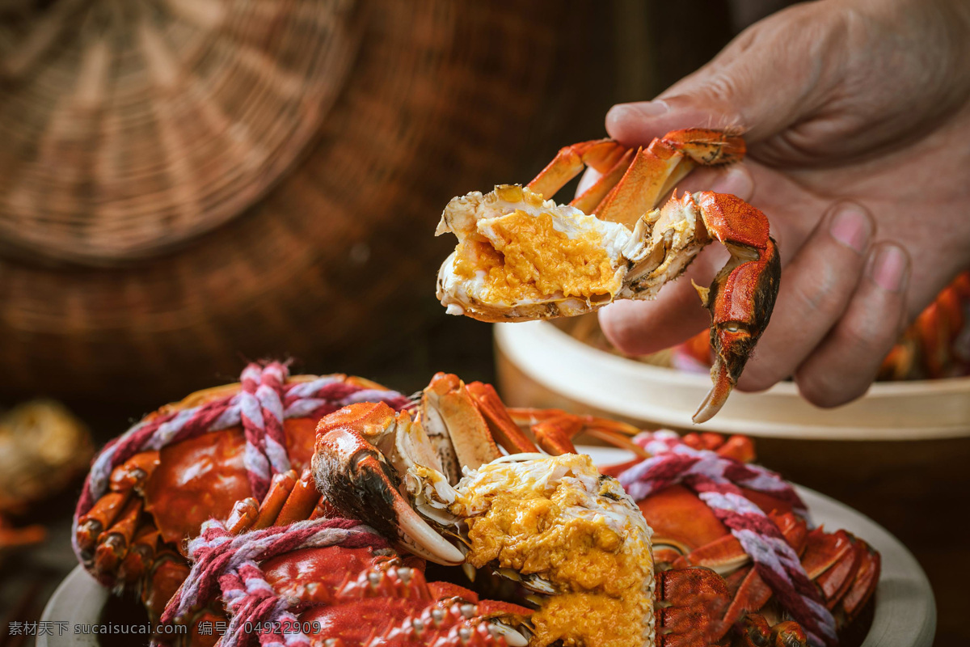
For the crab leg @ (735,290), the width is 1.7 centimeters.
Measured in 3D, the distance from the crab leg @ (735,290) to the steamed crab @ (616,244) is 4.1 centimeters.
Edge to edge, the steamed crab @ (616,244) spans 8.5 centimeters.
